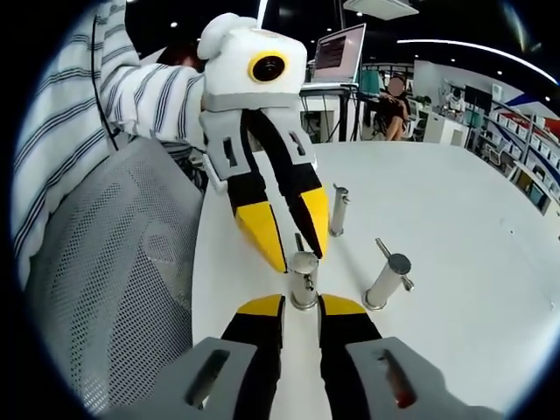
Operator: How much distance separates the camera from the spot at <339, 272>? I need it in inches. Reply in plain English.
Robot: The range from the camera to the spot at <339, 272> is 7.4 in.
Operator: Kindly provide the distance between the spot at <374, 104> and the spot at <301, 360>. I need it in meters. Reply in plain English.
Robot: A string stretched from the spot at <374, 104> to the spot at <301, 360> would measure 2.745 m.
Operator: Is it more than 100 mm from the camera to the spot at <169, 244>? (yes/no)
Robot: Yes
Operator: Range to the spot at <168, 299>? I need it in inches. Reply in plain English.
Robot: The spot at <168, 299> appears at a camera distance of 6.5 in.
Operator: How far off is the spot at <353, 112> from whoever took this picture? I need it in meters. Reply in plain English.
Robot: The estimated depth of the spot at <353, 112> from the camera is 1.741 m.
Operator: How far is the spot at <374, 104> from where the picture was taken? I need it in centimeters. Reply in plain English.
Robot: The spot at <374, 104> lies at roughly 203.3 cm from the camera.
